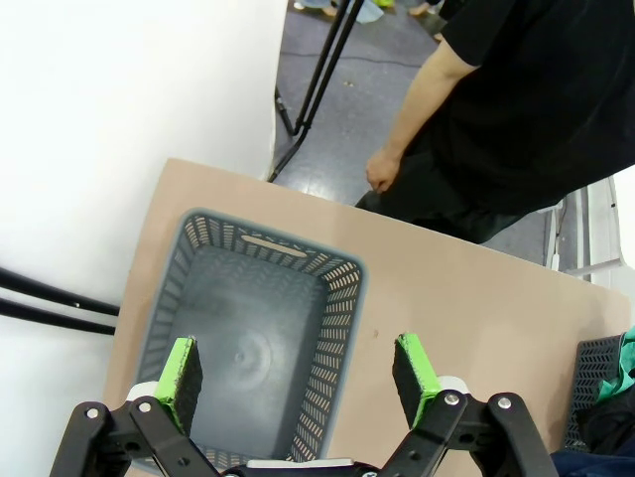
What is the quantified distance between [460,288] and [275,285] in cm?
31.9

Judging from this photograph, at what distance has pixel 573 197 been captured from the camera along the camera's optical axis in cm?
203.7

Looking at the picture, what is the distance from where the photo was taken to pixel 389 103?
1789 millimetres

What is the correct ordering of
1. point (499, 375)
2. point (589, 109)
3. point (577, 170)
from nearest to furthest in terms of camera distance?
1. point (589, 109)
2. point (577, 170)
3. point (499, 375)

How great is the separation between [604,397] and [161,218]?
0.856 metres

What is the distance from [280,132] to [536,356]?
1.371 meters

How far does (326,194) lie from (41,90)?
1334 millimetres

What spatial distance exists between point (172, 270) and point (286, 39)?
1.771 meters

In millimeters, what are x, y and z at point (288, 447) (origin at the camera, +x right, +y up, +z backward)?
(-42, -296, -457)

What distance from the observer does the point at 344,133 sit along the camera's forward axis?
1673mm

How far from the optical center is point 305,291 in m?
0.519

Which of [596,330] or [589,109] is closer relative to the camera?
[589,109]

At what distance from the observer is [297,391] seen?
481 millimetres

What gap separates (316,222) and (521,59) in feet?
1.339

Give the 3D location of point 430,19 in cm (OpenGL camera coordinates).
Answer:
(78.7, 154.1, -209.5)

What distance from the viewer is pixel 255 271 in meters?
0.508

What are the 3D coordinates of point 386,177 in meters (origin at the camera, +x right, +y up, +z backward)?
(0.152, 0.139, -0.774)

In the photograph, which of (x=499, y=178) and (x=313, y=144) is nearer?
(x=499, y=178)

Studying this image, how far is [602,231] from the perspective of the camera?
1.815 metres

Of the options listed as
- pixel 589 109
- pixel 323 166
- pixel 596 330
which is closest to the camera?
pixel 589 109

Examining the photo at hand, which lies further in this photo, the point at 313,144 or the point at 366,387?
the point at 313,144

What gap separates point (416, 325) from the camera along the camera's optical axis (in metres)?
0.553

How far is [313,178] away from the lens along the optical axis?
1.574m
